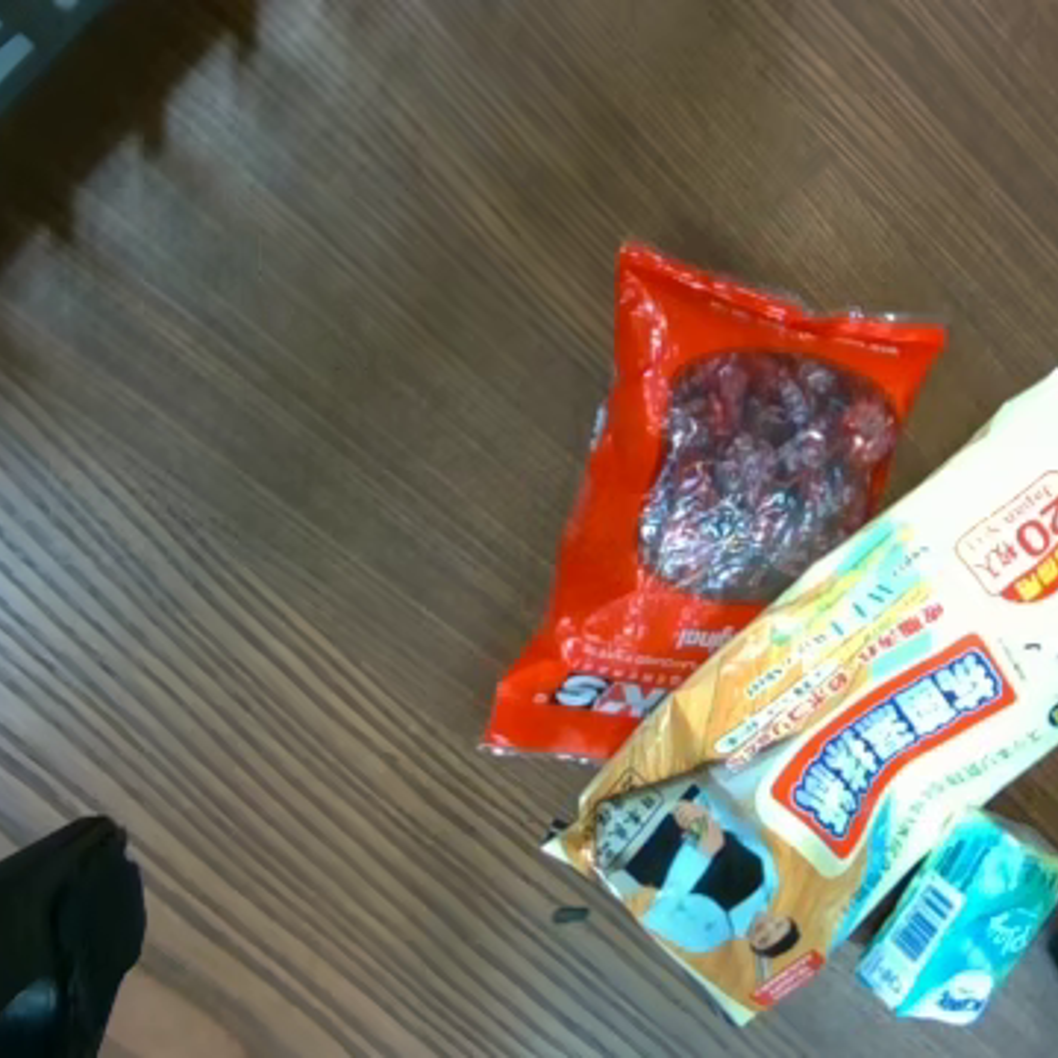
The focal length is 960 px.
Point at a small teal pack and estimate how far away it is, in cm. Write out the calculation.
Pixel: (988, 883)
Opposite edges: (908, 884), (1017, 959)
Apparent span = √((1017 - 908)² + (959 - 884)²) = 132 px
Physical span ≈ 4.1 cm
Distance = focal length × physical span / apparent span = 960 × 4.1 / 132 = 29.8 cm
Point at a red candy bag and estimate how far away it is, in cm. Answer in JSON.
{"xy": [753, 412], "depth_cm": 27.7}
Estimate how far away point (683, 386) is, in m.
0.269
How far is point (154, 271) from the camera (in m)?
0.272
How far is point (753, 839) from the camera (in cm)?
29.0
